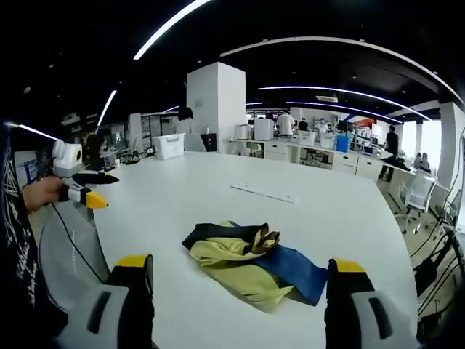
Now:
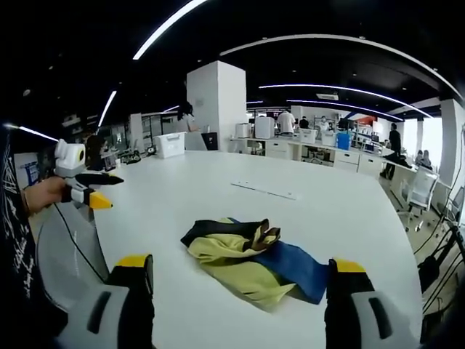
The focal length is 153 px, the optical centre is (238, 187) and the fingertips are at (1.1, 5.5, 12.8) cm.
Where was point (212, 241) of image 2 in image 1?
[213, 245]
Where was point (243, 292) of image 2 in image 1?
[244, 294]
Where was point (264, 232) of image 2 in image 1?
[263, 236]
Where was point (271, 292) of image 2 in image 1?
[270, 294]
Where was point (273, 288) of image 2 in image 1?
[272, 290]
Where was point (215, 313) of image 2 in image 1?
[216, 314]
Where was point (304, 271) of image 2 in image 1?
[302, 274]
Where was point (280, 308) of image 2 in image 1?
[278, 309]
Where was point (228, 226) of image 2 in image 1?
[229, 230]
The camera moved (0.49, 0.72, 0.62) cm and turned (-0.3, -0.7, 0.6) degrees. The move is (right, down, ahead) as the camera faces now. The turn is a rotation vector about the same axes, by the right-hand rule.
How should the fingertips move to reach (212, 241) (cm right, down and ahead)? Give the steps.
Same point in image 1: (213, 245)
Lens distortion: small
Corrected for the turn = (213, 245) rotated by (0.3, 0.7, -0.6) degrees = (216, 244)
Disparity in x = 216 − 212 = 4 px, too small to triangulate
Estimated depth ≈ 27.7 cm
Right of the camera ≈ -5.0 cm
Down from the camera ≈ 10.3 cm
Offset = (right, down, depth) − fingertips = (-5.0, 10.3, 27.7) − (1.1, 5.5, 12.8) = (-6.1, 4.8, 14.9) cm
Between the fingers? no
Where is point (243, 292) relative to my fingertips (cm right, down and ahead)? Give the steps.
Same point in image 1: (244, 294)
Lens distortion: too large to triangulate
Estimated depth ≈ 21.0 cm
Right of the camera ≈ 0.8 cm
Down from the camera ≈ 17.3 cm
Offset = (right, down, depth) − fingertips = (0.8, 17.3, 21.0) − (1.1, 5.5, 12.8) = (-0.3, 11.8, 8.2) cm
Between the fingers? no
